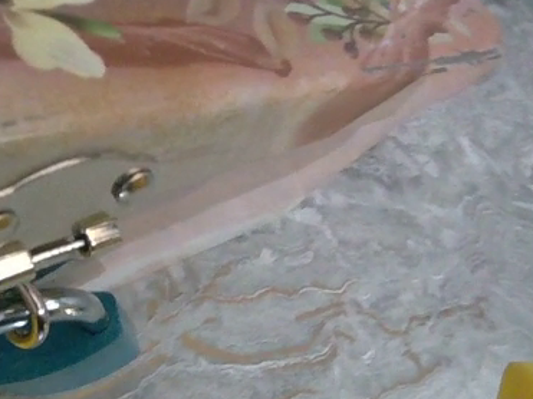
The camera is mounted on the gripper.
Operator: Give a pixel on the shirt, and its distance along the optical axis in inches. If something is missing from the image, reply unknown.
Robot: unknown
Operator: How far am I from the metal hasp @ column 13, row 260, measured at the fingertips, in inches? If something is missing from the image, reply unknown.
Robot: 1.9 inches.
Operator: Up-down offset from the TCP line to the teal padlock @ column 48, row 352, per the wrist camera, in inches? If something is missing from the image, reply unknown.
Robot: 0.5 inches up.
